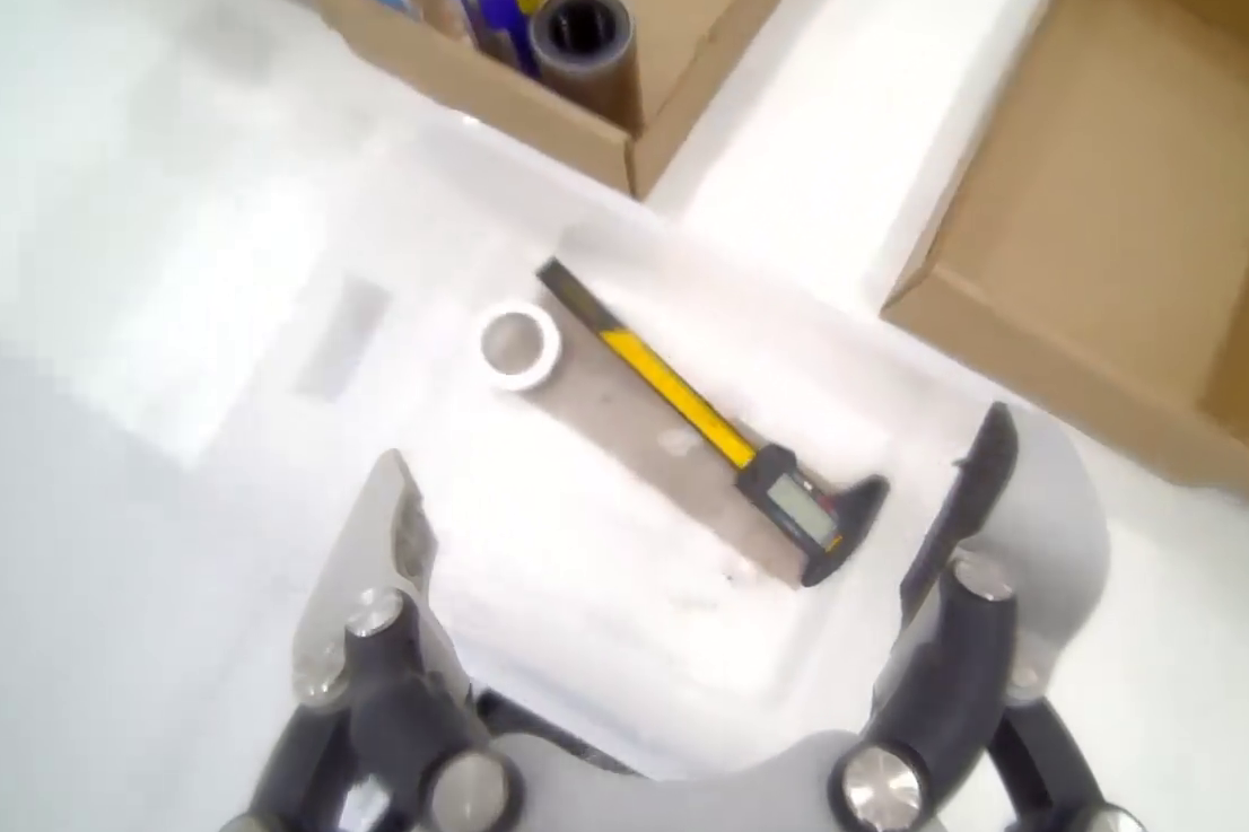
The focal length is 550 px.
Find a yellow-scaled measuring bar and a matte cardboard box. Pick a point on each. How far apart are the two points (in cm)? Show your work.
Yellow-scaled measuring bar: at (566, 288), depth ≈ 30.7 cm
Matte cardboard box: at (1179, 243), depth ≈ 32.6 cm
Offset in the image plane ≈ 38.2 cm
Depth offset = 32.6 − 30.7 = 1.9 cm
Straight-line distance = √(offset in the image plane² + depth offset²) = √(38.2² + 1.9²) = 38.2 cm
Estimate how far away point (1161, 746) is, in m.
0.30
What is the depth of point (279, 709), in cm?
29.4
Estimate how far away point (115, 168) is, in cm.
31.9
